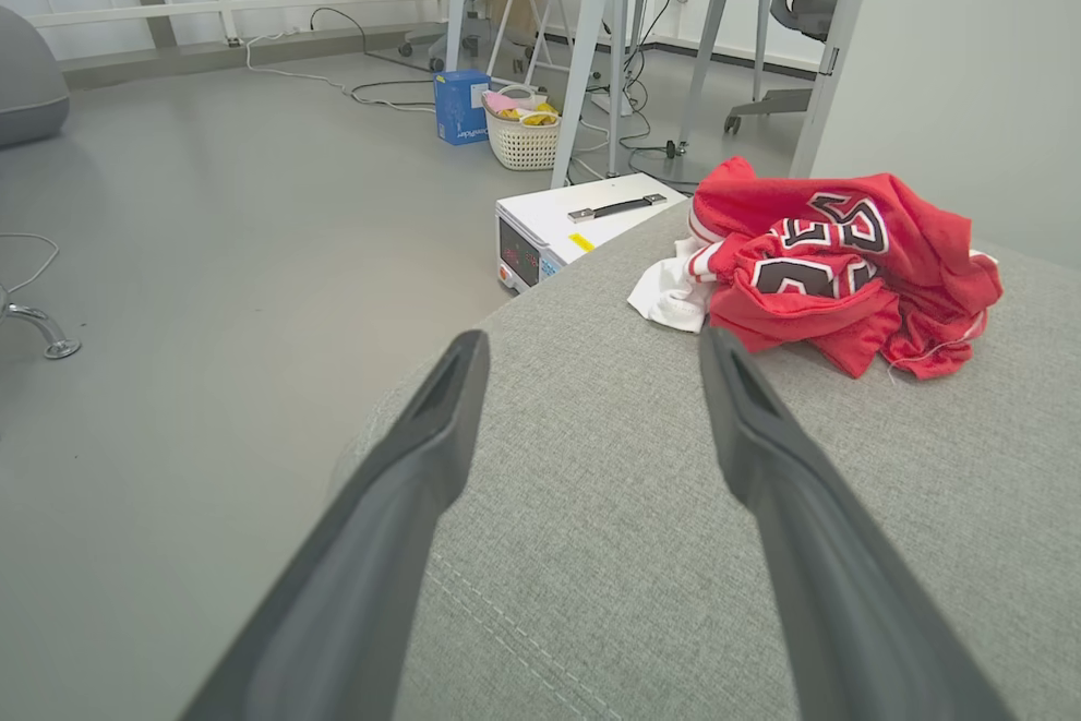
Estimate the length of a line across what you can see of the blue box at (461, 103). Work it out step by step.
True span: about 20.7 cm
Edges: (461, 70), (461, 144)
Span in pixels = 144 - 70 = 74 px
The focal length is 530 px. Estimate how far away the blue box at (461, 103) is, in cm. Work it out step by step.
Distance = focal length * true span / span in pixels = 530 * 20.7 / 74 = 148.3 cm
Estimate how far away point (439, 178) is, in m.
1.43
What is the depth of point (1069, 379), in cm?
28.6
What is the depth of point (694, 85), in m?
1.57
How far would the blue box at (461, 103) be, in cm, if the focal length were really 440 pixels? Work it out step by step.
Distance = focal length * true span / span in pixels = 440 * 20.7 / 74 = 123.1 cm
